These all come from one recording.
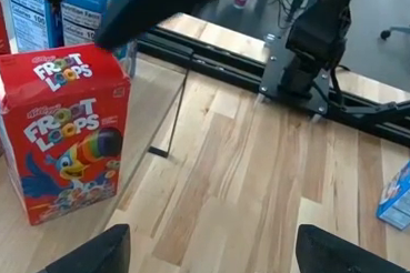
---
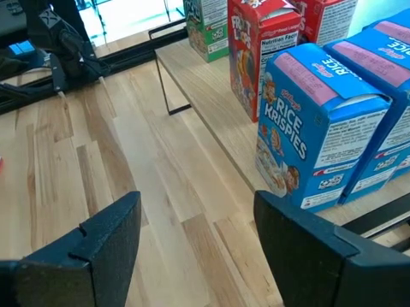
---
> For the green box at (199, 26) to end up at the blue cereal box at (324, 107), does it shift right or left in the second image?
Right
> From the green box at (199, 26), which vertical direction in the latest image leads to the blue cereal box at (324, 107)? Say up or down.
Down
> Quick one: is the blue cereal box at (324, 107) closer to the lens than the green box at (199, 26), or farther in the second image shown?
Closer
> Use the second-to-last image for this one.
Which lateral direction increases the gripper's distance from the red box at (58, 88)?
Right
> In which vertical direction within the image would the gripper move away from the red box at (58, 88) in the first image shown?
Down
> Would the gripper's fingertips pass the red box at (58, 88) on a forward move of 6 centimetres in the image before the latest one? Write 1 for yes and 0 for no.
0
